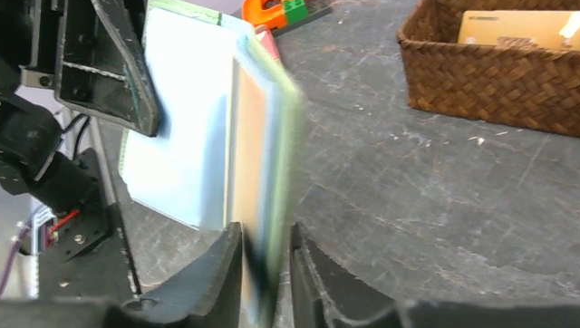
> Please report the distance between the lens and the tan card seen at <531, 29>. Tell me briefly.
Depth: 0.354 m.
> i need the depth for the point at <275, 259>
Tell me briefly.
Somewhere near 0.118 m.
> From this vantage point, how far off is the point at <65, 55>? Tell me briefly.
Estimated at 0.214 m.
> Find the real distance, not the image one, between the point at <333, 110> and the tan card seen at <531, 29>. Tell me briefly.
I get 0.190 m.
